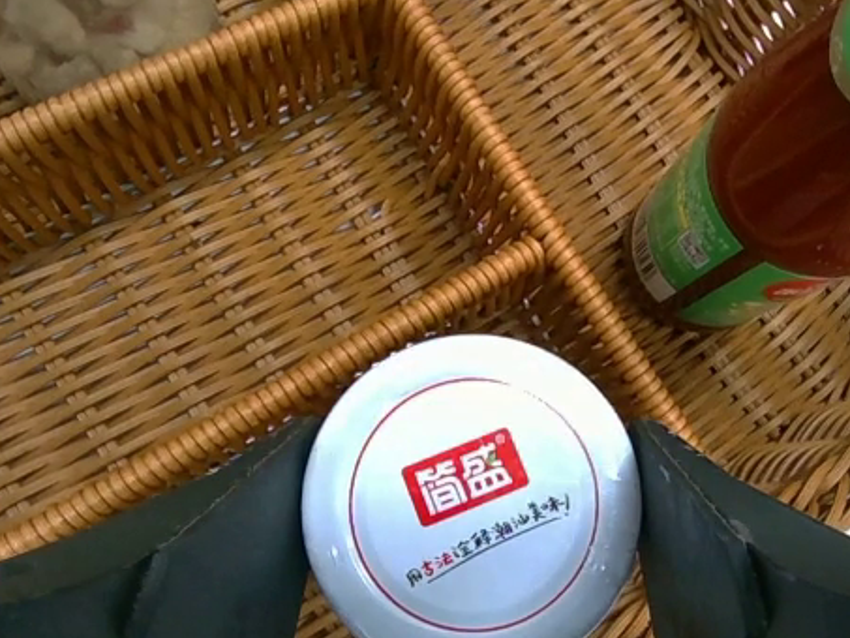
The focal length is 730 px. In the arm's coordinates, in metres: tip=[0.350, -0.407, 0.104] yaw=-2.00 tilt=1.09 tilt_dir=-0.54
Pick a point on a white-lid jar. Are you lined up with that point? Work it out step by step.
White-lid jar: pixel (471, 496)
Going straight down, the gripper lands at: (475, 437)
Gap right in the picture ≈ -0.005 m
Gap up in the picture ≈ -0.012 m
Picture right, in the arm's axes = (cos(yaw), sin(yaw)) = (cos(-2.00), sin(-2.00)) = (-0.416, -0.909)
Picture up, in the arm's axes = (-sin(yaw), cos(yaw)) = (0.909, -0.416)
Move = gap right × picture right + gap up × picture up = -0.005 × (-0.416, -0.909) + (-0.012) × (0.909, -0.416) = (-0.009, 0.010) m
New position = tip + move = (0.350, -0.407) + (-0.009, 0.010) = (0.341, -0.397) m
Distance to move = √((-0.009)² + 0.010²) = 0.013 m
Lined up (within 0.02 m)? 0.013 < 0.02, so yes
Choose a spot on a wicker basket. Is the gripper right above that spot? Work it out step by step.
Wicker basket: pixel (164, 256)
Going straight down, the gripper lands at: (475, 437)
Gap right in the picture ≈ -0.083 m
Gap up in the picture ≈ 0.060 m
Picture right, in the arm's axes = (cos(yaw), sin(yaw)) = (cos(-2.00), sin(-2.00)) = (-0.416, -0.909)
Picture up, in the arm's axes = (-sin(yaw), cos(yaw)) = (0.909, -0.416)
Move = gap right × picture right + gap up × picture up = -0.083 × (-0.416, -0.909) + 0.060 × (0.909, -0.416) = (0.089, 0.050) m
New position = tip + move = (0.350, -0.407) + (0.089, 0.050) = (0.439, -0.357) m
Distance to move = √(0.089² + 0.050²) = 0.102 m
Lined up (within 0.02 m)? 0.102 ≥ 0.02, so no
